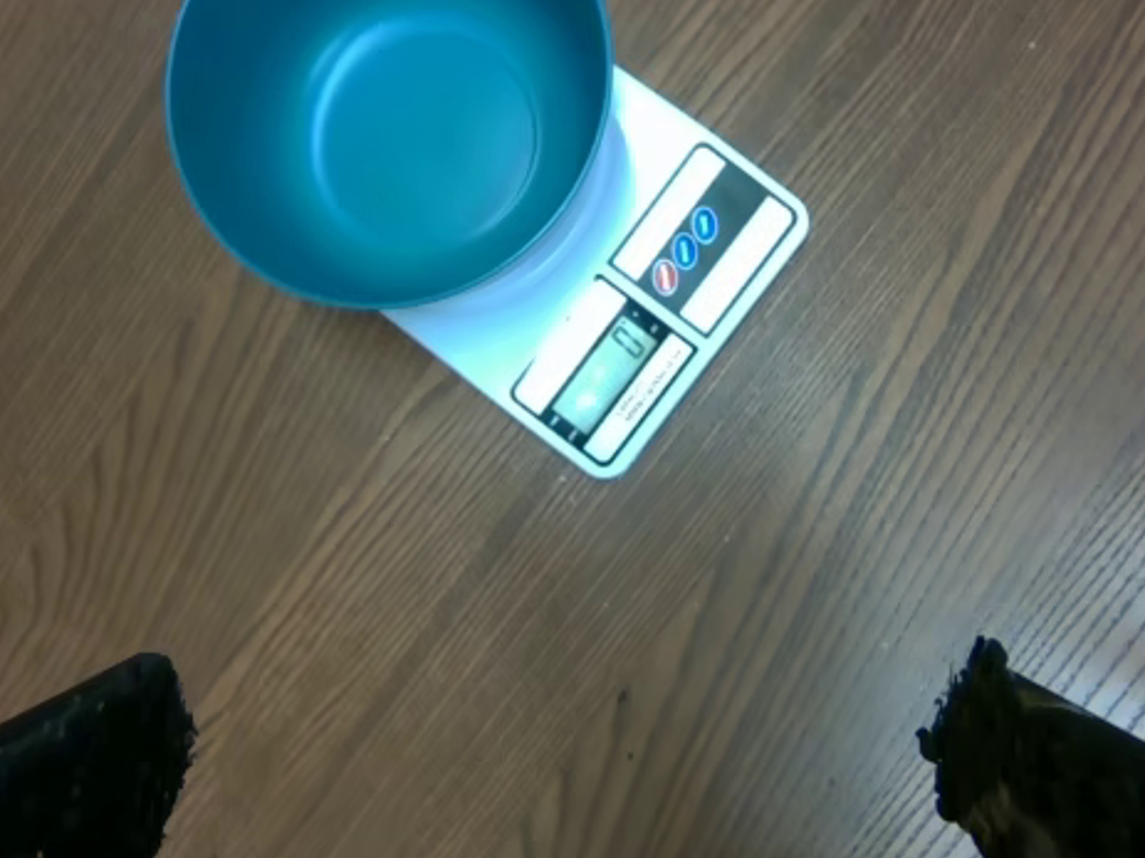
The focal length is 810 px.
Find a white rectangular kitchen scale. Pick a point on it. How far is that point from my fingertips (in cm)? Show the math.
Where the fingertips would meet: pixel (570, 702), depth ≈ 9.5 cm
White rectangular kitchen scale: pixel (589, 332), depth ≈ 35.8 cm
Forward = object depth − fingertip depth = 35.8 − 9.5 = 26.3 cm
Right of the fingertips ≈ 0.6 cm
Down from the fingertips ≈ -7.2 cm
Total distance = √(forward² + right² + down²) = √(26.3² + 0.6² + (-7.2)²) = 27.3 cm
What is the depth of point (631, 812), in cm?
36.8
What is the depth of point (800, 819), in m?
0.36
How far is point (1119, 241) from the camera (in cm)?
34.8
